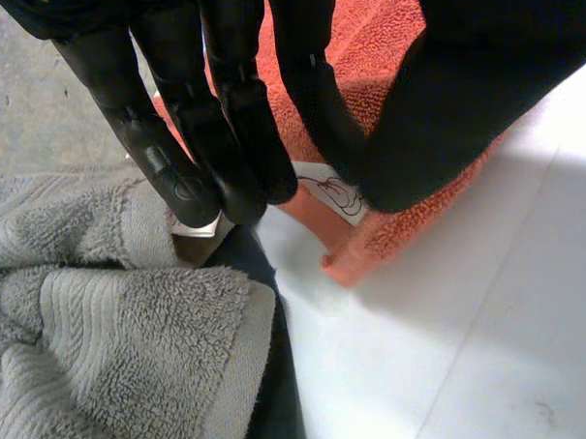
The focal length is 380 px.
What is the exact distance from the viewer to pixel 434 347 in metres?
0.13

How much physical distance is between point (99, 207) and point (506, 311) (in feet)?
0.51

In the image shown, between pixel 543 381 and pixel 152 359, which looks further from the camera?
pixel 152 359

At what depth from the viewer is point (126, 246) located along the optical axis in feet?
0.50

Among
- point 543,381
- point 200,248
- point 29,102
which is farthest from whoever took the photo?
point 29,102

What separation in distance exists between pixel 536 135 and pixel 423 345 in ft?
0.28

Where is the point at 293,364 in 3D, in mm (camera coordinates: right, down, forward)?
(0, 64, 166)

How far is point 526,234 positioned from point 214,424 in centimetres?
13.3

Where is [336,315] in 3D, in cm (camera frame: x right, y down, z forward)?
(1.8, 4.0, 15.8)

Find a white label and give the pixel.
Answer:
(330, 190)

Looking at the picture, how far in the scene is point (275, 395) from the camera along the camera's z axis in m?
0.16

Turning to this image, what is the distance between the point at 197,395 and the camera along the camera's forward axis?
0.15 metres

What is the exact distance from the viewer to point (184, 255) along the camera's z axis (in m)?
0.17

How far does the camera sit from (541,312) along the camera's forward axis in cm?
11.5

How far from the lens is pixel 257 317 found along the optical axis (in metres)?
0.16

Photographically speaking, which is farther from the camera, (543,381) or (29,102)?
(29,102)

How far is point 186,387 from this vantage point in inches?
5.90

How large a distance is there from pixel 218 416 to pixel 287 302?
0.06 metres
